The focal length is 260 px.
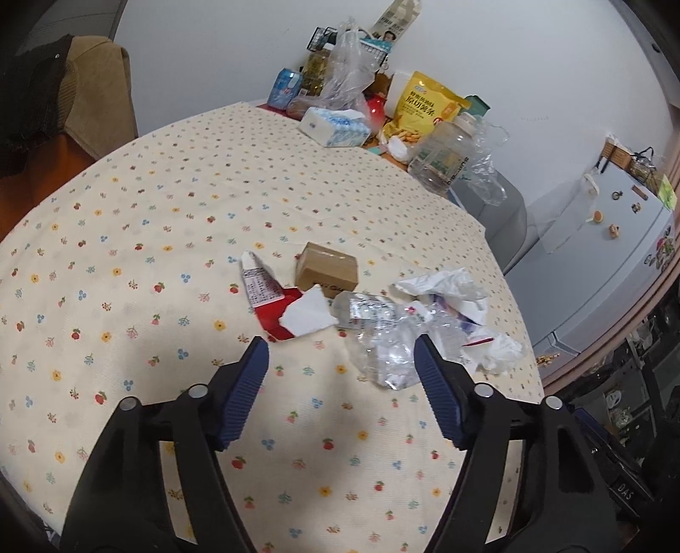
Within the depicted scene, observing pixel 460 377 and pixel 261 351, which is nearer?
pixel 460 377

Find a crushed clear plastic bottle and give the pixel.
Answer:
(383, 336)

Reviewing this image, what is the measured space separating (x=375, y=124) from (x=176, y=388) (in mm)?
781

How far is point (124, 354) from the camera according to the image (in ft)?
0.365

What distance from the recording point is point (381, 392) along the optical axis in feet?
0.593

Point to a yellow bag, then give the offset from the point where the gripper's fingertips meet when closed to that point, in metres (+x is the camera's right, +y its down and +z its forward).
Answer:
(425, 111), offset (0.271, -0.543, 0.547)

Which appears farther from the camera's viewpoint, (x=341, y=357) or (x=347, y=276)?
(x=347, y=276)

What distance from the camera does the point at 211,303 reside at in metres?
0.167

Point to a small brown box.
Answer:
[326, 269]

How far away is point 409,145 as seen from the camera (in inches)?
27.87

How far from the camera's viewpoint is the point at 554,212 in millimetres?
985

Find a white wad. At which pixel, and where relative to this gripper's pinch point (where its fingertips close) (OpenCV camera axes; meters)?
(497,353), offset (0.165, 0.049, 0.096)

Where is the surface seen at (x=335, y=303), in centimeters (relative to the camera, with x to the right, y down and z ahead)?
(-0.3, 2.4, 20.7)

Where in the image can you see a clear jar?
(446, 153)

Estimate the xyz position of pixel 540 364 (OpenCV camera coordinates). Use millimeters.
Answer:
(1031, 470, 982)

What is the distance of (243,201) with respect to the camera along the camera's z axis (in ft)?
0.833

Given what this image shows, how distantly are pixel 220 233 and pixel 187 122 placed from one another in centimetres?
27.9

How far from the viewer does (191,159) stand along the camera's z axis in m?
0.266

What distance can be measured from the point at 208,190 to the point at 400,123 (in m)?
0.705

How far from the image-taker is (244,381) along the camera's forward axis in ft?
0.271

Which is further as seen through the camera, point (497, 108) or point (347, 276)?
point (497, 108)

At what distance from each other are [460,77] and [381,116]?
0.458m

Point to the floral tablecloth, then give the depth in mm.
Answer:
(170, 238), 182 mm
